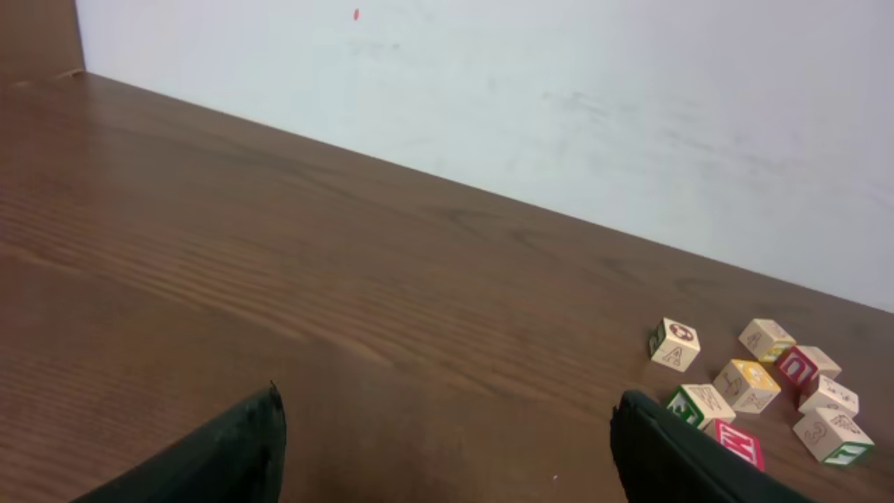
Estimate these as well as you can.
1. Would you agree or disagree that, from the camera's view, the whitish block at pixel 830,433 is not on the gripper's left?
Agree
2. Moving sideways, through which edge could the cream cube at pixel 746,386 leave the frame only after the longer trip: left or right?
Left
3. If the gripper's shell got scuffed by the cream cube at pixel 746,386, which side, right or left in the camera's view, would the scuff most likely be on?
Right
